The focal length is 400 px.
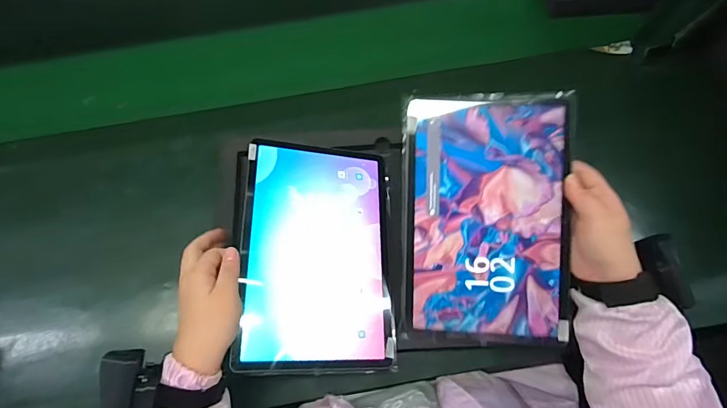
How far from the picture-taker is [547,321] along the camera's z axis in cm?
41.8

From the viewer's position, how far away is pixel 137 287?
509 millimetres

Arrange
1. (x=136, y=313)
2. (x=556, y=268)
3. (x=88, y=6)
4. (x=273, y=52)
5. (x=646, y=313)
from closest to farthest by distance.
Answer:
(x=646, y=313) < (x=556, y=268) < (x=136, y=313) < (x=88, y=6) < (x=273, y=52)

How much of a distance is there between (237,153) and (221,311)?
0.215m

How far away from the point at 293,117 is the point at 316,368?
35.0 cm

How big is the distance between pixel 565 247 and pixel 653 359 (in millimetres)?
120

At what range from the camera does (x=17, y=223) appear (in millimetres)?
541

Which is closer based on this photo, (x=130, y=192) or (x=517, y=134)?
(x=517, y=134)

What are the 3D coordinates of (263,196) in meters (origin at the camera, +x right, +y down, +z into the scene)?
(-0.112, -0.008, 0.452)

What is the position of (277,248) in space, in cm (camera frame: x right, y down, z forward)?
(-9.3, 4.8, 43.5)

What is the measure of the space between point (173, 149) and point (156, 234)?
0.117 meters

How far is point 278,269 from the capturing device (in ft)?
1.405

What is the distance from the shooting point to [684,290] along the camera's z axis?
1.271 feet

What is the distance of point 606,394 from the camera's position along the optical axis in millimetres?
386

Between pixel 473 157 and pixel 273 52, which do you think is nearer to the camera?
pixel 473 157

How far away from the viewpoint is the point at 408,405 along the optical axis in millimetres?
388

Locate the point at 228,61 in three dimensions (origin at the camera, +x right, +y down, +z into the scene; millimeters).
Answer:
(-235, -248, 704)

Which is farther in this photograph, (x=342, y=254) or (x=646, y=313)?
(x=342, y=254)

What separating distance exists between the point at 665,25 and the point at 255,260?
0.577 meters

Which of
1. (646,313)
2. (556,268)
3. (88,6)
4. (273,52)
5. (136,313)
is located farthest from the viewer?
(273,52)

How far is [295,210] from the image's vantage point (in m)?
0.460

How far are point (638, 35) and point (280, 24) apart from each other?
1.861ft

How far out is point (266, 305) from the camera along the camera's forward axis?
41.3cm
